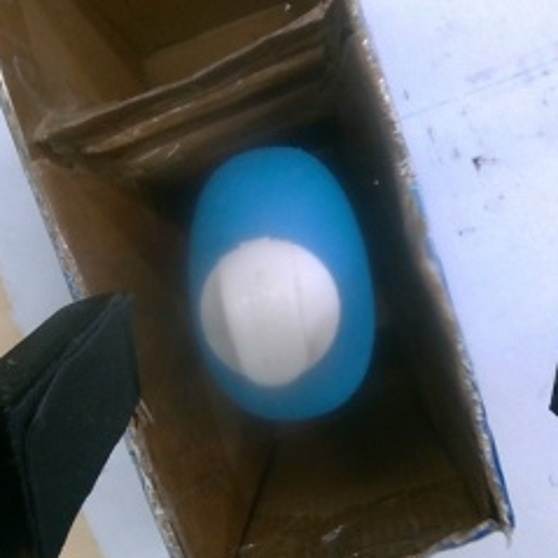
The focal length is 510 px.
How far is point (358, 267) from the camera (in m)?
0.144
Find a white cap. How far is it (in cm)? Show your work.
Pixel: (271, 309)
Endpoints: (220, 260), (319, 359)
Size in the image = √((319 - 220)² + (359 - 260)²) = 140 px
True size ≈ 3.2 cm
Distance = focal length · true size / size in the image = 510 · 3.2 / 140 = 11.7 cm
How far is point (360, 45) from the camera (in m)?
0.138
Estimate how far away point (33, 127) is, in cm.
15.6
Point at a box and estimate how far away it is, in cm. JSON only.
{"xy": [264, 496], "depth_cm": 23.0}
